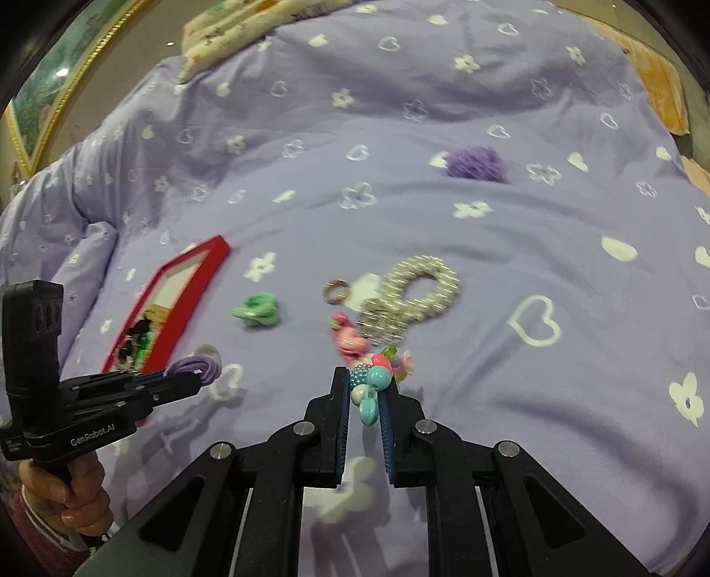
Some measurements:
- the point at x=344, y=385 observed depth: 10.7 cm
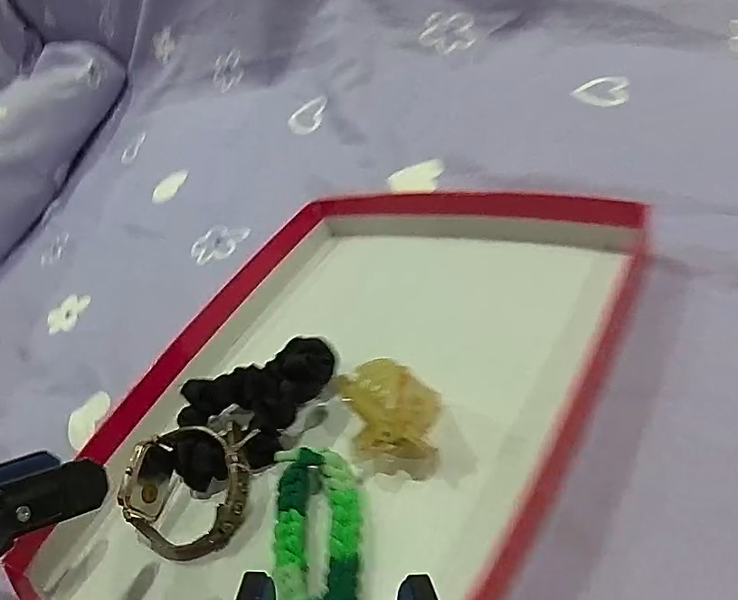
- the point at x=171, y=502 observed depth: 23.2 cm
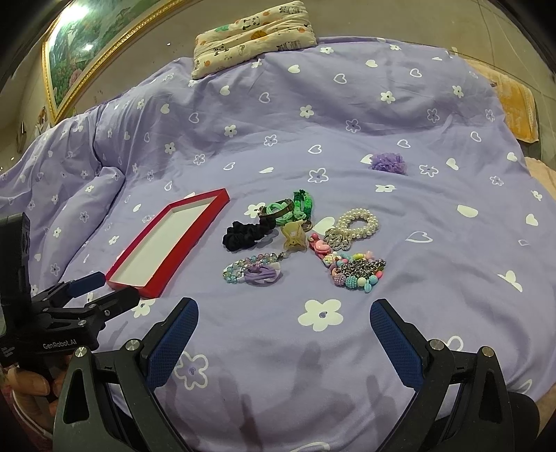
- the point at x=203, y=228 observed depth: 39.1 cm
